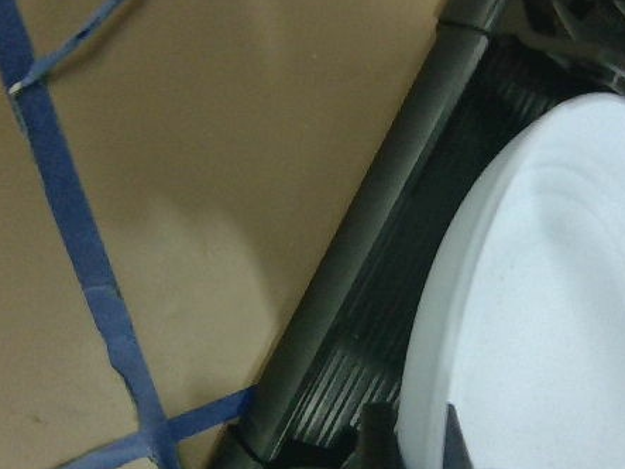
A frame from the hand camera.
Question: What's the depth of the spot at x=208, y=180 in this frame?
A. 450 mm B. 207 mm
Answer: B. 207 mm

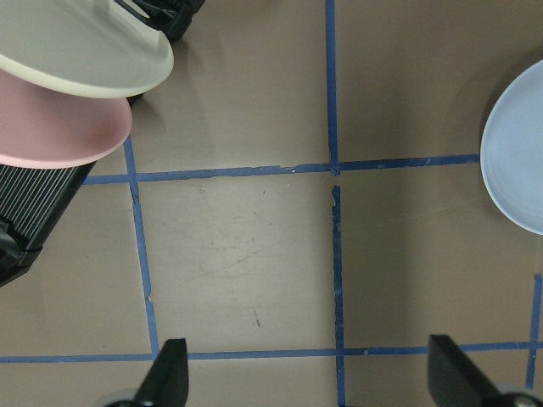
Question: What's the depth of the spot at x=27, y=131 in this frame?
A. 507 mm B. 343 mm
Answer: B. 343 mm

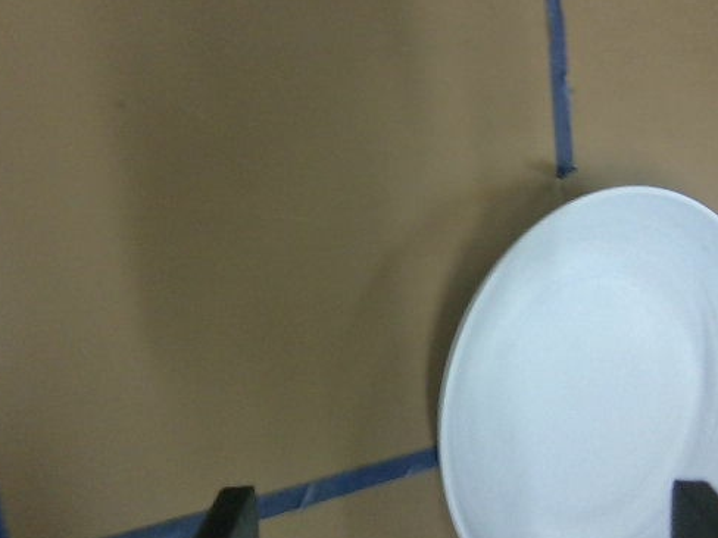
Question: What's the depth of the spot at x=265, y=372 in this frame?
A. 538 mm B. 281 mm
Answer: B. 281 mm

